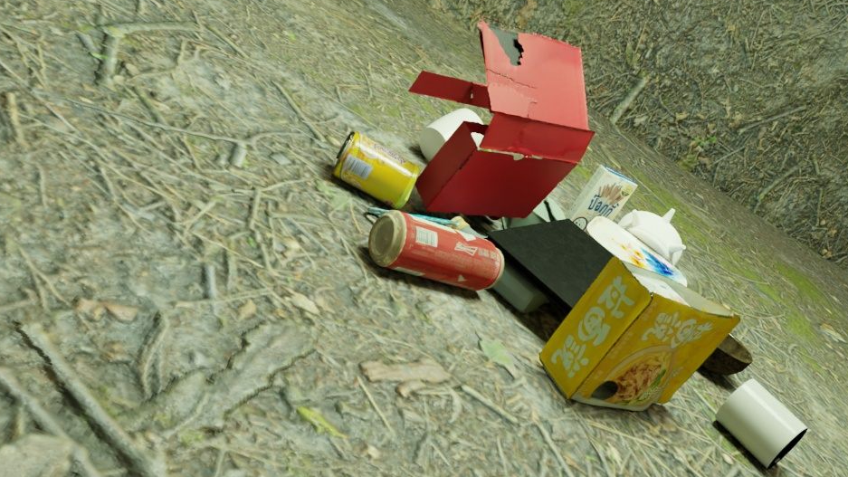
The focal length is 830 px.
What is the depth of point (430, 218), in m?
1.05
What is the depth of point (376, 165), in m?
1.07
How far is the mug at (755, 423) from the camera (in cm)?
116.3
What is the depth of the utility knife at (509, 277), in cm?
116.8
